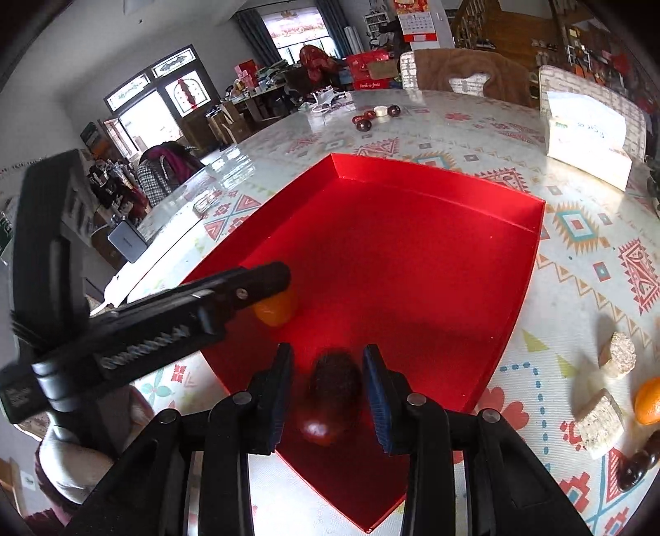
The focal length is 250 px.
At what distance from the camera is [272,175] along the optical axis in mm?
373

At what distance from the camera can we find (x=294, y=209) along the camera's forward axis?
26.6 centimetres

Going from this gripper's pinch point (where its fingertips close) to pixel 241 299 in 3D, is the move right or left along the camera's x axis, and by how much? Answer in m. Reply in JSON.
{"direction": "left", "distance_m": 0.044}

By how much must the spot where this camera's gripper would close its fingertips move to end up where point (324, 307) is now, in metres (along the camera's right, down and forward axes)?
(-0.002, -0.020, 0.051)

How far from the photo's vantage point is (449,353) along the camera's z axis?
0.13 meters

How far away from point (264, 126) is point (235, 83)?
1.16 meters

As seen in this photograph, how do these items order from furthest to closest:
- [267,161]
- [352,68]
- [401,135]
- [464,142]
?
[352,68]
[267,161]
[401,135]
[464,142]

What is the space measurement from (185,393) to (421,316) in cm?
19.3

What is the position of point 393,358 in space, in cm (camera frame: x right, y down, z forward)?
(4.0, 4.3, 14.2)

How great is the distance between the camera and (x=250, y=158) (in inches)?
19.17

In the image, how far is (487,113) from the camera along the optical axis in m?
0.33

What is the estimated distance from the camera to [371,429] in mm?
120

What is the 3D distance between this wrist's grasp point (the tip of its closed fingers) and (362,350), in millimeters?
31

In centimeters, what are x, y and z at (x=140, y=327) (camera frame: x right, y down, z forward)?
(-5.8, 1.3, 6.3)

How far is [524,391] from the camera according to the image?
10.2cm

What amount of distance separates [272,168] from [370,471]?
426 mm

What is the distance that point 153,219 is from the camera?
19.60 inches

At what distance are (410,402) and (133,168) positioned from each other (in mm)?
4716

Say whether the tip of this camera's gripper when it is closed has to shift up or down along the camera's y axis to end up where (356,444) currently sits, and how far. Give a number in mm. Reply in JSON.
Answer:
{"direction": "down", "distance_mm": 50}

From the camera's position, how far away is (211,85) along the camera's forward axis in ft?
11.21

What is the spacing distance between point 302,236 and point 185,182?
557mm

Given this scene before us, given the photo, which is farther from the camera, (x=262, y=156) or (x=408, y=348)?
(x=262, y=156)

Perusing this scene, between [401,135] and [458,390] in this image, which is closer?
[458,390]

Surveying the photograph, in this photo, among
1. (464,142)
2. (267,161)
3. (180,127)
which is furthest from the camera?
(180,127)

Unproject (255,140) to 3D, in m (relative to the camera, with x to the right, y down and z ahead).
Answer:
(-0.191, -0.387, 0.584)

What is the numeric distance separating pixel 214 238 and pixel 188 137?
5043mm

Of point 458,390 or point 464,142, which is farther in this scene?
point 464,142
